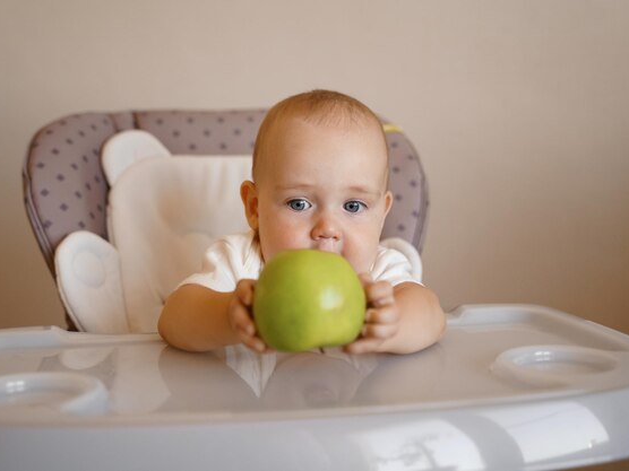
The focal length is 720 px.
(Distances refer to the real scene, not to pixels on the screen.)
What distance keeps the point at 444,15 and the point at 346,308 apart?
3.96 feet

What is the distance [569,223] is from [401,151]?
0.62m

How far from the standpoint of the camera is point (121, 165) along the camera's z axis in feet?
3.88

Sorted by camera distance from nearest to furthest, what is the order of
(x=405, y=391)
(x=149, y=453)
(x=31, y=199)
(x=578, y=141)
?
(x=149, y=453) → (x=405, y=391) → (x=31, y=199) → (x=578, y=141)

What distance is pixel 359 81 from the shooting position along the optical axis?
5.45ft

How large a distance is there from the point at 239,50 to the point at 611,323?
1.05m

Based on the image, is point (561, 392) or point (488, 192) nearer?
point (561, 392)

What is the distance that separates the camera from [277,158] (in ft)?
2.91

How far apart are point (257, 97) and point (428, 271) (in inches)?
22.4

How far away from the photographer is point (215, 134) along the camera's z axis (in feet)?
4.14

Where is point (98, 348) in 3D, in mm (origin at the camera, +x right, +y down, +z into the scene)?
(-244, 128, 814)

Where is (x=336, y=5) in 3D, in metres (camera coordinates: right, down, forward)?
(0.05, -0.52, 1.63)

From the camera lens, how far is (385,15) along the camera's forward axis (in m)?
1.64

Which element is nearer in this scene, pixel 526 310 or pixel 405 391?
pixel 405 391

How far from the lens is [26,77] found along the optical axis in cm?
163

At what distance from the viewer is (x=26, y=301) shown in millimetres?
1701

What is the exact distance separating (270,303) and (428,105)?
46.0 inches

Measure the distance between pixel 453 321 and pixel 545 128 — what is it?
2.87ft

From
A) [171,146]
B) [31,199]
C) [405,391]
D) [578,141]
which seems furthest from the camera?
[578,141]

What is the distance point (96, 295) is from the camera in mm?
1048

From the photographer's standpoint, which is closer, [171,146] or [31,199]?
[31,199]

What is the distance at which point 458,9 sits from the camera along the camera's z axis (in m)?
1.62

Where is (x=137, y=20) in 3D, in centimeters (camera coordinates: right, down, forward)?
(-40, -48, 162)
